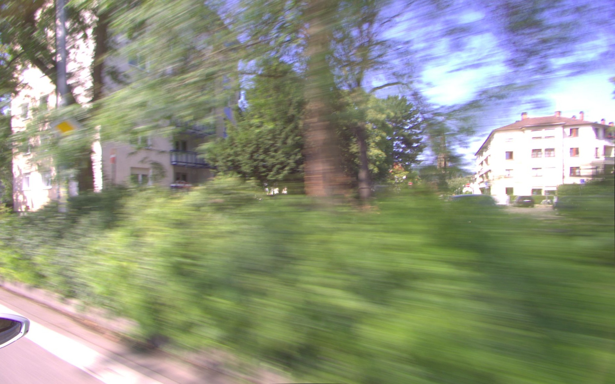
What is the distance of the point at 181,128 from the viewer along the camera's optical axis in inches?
593

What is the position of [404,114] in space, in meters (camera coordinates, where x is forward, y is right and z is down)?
(1.65, 0.51, -0.42)

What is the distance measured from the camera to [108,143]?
4069 mm

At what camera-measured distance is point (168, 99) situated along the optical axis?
9.40ft

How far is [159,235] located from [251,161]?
18.7 m

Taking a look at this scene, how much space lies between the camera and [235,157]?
2297cm

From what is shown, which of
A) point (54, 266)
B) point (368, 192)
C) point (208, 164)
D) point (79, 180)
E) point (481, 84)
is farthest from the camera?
point (208, 164)

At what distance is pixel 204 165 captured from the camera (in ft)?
89.6

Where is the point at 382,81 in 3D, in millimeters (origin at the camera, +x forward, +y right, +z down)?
(1504, 359, -534)

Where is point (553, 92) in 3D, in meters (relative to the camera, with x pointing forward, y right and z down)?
(2.95, 2.30, -0.95)

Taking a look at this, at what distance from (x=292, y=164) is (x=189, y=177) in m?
11.4

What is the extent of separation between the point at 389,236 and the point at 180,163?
2518 cm

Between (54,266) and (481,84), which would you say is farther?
(54,266)

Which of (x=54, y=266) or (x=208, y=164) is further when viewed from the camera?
(x=208, y=164)

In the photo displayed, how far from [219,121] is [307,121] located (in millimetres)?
1775

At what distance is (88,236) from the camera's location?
5.13 m

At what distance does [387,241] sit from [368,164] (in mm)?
11057

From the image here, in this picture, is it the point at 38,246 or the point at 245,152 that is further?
the point at 245,152

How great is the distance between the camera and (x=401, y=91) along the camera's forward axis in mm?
1421

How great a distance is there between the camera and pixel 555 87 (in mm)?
2891

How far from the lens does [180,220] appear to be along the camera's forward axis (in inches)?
142

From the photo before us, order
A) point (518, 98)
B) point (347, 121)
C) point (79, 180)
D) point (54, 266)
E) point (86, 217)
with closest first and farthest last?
point (518, 98)
point (347, 121)
point (54, 266)
point (86, 217)
point (79, 180)

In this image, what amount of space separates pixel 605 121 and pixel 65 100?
8549cm
